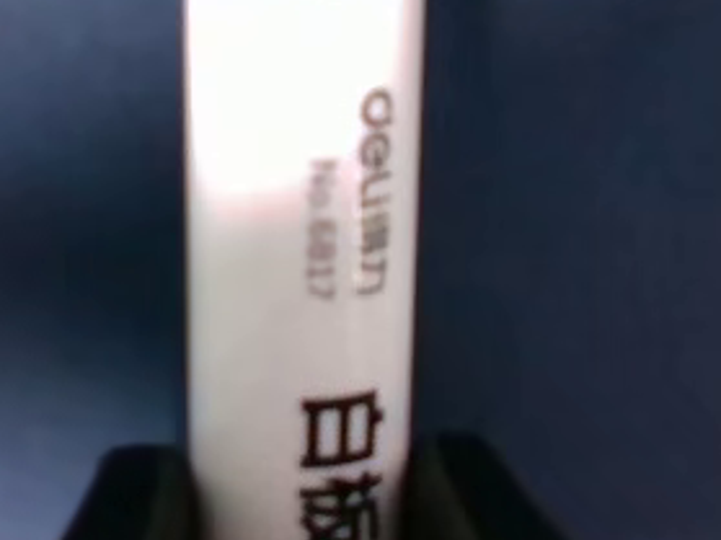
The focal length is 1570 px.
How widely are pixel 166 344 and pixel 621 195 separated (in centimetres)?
4.1

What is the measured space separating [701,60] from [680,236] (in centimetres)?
1.5

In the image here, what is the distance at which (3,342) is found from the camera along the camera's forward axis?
135 millimetres

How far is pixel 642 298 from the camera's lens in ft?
0.46

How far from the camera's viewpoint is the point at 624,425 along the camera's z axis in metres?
0.14

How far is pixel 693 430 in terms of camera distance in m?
0.14

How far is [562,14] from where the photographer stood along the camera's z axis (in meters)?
0.13

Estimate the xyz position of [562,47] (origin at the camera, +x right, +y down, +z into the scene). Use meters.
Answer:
(0.016, -0.018, 0.130)

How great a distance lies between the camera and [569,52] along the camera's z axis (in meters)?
0.13

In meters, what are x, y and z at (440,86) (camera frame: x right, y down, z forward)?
(0.007, -0.015, 0.130)

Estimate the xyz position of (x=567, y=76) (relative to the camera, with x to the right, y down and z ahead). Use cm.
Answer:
(1.7, -1.6, 13.1)

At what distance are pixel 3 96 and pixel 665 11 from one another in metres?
0.05

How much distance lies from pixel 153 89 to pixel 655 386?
0.169 ft

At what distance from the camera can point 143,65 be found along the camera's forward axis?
0.13 meters

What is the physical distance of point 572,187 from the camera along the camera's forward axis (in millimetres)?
135

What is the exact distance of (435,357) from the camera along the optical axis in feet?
0.46
